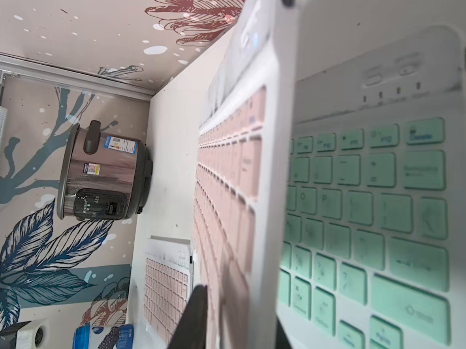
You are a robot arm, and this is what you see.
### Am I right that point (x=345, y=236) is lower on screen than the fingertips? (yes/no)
no

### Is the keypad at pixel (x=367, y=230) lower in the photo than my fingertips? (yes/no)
no

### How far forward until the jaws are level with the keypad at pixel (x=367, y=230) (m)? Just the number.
0.03

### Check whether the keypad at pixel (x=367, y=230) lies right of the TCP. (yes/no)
yes

